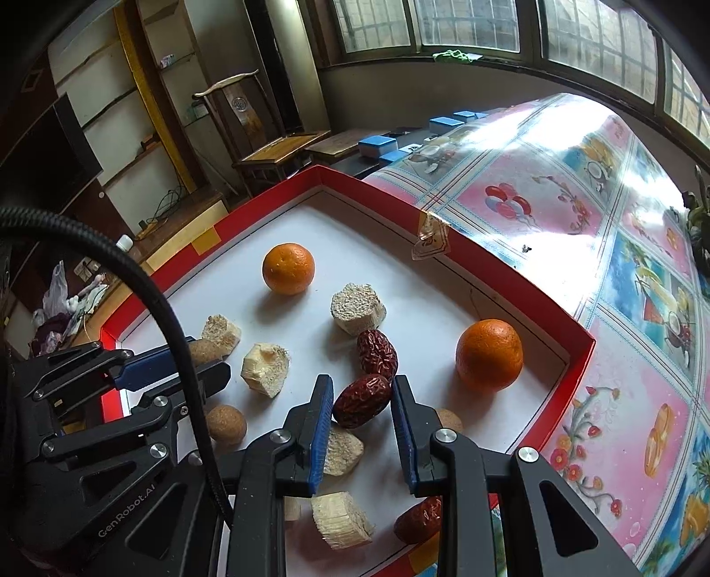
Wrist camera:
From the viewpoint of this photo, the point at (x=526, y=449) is 6.5 centimeters away.
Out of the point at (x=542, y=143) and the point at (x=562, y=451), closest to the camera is the point at (x=562, y=451).
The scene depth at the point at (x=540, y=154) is 20.7 centimeters.
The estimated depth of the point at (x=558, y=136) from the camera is 20.9 centimeters.
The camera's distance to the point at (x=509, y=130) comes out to 22.7 centimeters.
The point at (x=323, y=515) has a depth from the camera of 8.5 centimeters.
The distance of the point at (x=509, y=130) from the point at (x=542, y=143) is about 4.1 centimeters.
